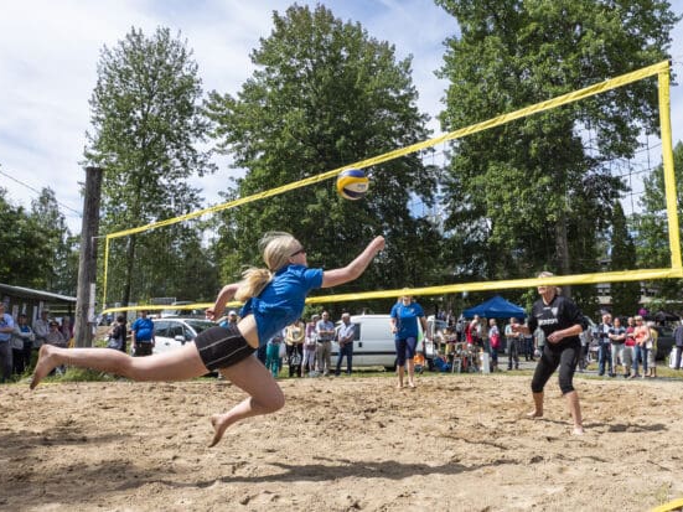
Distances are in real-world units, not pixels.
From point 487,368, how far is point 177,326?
301 inches

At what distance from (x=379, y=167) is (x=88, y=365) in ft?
32.6

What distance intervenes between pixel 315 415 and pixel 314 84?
67.1ft

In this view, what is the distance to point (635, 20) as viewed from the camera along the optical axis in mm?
20933

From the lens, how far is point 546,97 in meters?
19.7

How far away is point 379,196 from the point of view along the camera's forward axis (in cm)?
1262

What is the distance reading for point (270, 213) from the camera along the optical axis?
1858 cm

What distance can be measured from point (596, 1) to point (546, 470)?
2117 cm

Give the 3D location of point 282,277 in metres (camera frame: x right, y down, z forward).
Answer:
(-0.39, 0.14, 3.80)

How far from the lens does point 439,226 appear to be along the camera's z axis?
9573 millimetres

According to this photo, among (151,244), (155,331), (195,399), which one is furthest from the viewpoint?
(151,244)

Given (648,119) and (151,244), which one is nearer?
(648,119)

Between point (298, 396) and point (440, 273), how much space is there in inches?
127

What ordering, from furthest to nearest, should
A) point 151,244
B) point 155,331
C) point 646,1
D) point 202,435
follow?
point 646,1, point 151,244, point 155,331, point 202,435

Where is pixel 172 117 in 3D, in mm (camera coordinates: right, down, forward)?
(-7249, -5974, 25074)

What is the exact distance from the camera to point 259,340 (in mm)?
3651

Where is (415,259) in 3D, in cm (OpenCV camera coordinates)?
(137, 7, 1065)

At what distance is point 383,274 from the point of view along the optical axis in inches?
456

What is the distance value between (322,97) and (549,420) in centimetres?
1988

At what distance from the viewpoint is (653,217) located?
25.8 m

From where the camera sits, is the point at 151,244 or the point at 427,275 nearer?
the point at 427,275

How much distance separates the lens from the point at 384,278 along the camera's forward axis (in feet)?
37.6

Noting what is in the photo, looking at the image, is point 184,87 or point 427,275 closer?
point 427,275
